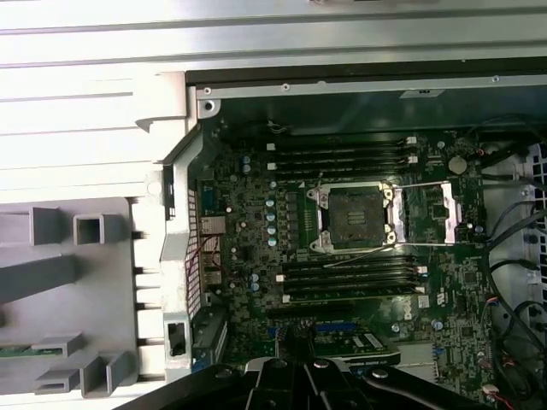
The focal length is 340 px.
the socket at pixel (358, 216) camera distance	14.3 inches
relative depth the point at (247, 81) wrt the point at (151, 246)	-6.5 inches
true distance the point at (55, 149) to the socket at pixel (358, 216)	13.6 inches
